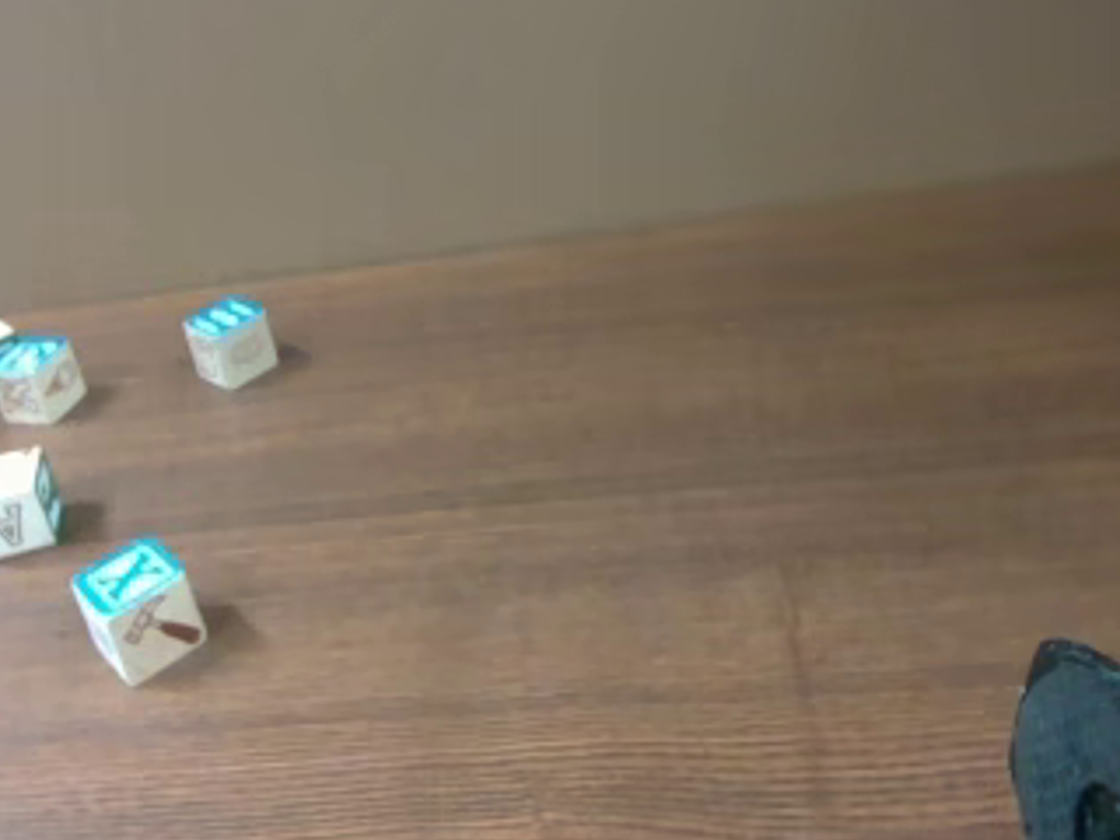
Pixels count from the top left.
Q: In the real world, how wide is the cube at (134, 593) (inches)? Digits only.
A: 1.3
